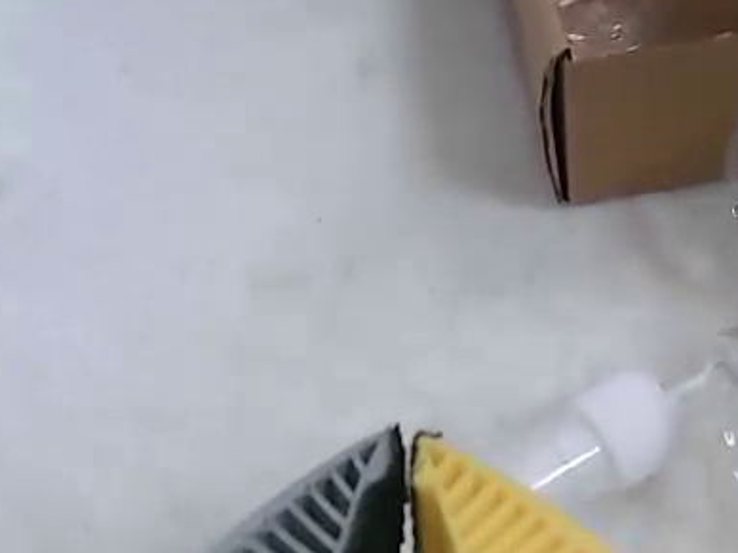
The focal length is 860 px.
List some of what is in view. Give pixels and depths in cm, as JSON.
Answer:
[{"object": "box wall", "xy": [687, 114], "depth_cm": 24.7}]

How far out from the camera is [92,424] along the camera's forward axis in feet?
0.88

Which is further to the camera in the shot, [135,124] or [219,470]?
[135,124]

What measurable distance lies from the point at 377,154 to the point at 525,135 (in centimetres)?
5.3

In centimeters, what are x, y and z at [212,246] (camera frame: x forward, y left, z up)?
(29.9, 5.3, 1.0)

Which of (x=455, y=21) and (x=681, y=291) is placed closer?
(x=681, y=291)

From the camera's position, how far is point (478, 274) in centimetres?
26.7

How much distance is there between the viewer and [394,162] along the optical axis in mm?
302

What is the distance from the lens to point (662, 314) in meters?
0.24

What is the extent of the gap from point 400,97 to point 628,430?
6.38 inches

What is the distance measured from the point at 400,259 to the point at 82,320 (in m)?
0.11

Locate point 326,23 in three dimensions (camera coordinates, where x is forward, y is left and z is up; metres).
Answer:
(0.353, 0.017, 0.102)

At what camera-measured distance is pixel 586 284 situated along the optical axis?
0.26 m

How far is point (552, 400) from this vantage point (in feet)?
0.78

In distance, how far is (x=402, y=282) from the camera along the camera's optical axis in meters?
0.27

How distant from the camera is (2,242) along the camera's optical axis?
32.2 cm

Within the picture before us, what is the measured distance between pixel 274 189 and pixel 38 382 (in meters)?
0.10
